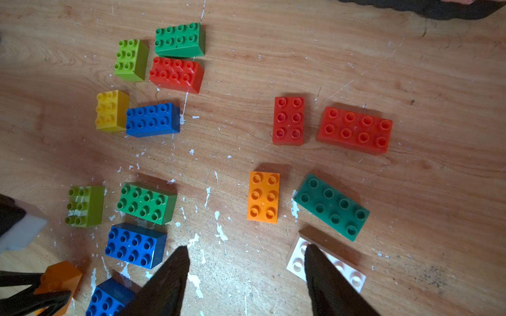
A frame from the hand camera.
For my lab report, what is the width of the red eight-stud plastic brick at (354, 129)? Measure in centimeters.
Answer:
Around 3.5 centimeters, I'd say.
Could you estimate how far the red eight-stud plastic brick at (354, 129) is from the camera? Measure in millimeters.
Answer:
Roughly 179 millimeters.
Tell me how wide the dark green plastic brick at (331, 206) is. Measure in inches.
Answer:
Around 1.2 inches across.
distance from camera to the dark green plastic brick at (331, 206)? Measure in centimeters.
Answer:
I'd say 17.1 centimeters.
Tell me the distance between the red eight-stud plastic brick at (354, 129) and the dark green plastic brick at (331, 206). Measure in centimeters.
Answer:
Straight line: 7.6 centimeters.
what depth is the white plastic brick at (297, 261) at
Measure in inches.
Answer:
It's 6.6 inches away.
